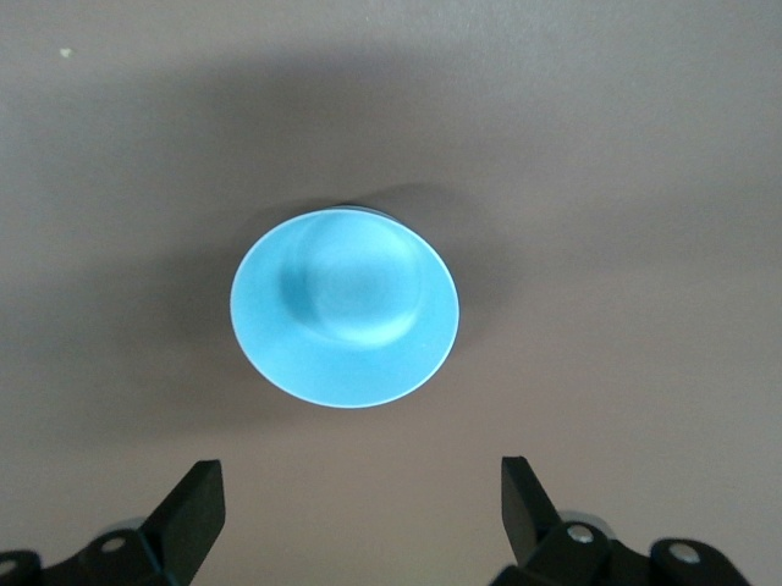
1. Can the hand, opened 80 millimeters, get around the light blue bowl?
Nope.
